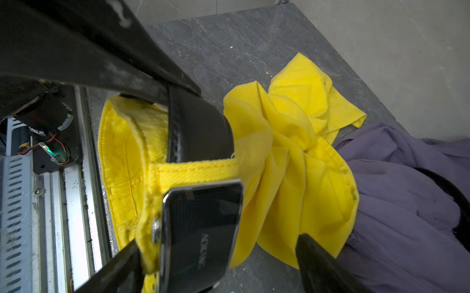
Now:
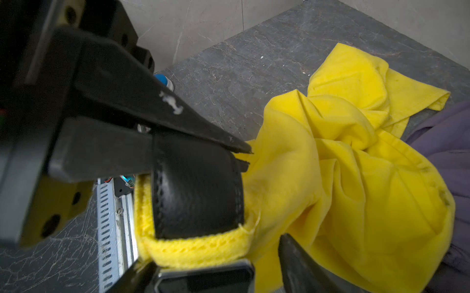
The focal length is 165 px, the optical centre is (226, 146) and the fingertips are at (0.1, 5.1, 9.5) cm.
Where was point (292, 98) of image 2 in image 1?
[252, 88]
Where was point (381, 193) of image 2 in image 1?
[315, 187]
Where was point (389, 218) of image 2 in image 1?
[318, 207]
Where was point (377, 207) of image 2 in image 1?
[312, 198]
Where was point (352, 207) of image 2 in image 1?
[293, 194]
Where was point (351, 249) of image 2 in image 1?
[289, 230]
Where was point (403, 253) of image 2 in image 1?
[324, 234]
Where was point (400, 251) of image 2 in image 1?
[322, 233]
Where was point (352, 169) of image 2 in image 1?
[298, 163]
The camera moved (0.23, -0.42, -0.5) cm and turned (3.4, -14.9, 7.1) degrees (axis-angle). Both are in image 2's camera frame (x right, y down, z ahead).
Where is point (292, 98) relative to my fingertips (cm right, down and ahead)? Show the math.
Same point in image 1: (252, 88)
Lens distortion: small
Without the rotation = (252, 88) rotated by (-3.4, 14.9, -7.1) degrees = (290, 89)
Parallax in y = 89 − 98 = -9 px, too small to triangulate
Depth by eye ≈ 28.3 cm
Right of the camera ≈ 11.4 cm
Down from the camera ≈ -7.8 cm
From the fingertips = (right, down, depth) − fingertips = (11.4, -7.8, 28.3) − (0.1, 5.1, 9.5) = (11.3, -12.9, 18.8) cm
Between the fingers? no
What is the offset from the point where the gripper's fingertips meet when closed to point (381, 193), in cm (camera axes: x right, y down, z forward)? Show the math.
Same point in image 1: (315, 187)
Lens distortion: small
Without the rotation = (315, 187) rotated by (-3.4, 14.9, -7.1) degrees = (390, 191)
Parallax in x = 390 − 381 = 9 px, too small to triangulate
Depth by eye ≈ 22.2 cm
Right of the camera ≈ 20.9 cm
Down from the camera ≈ 5.9 cm
From the fingertips = (right, down, depth) − fingertips = (20.9, 5.9, 22.2) − (0.1, 5.1, 9.5) = (20.8, 0.8, 12.7) cm
Between the fingers? no
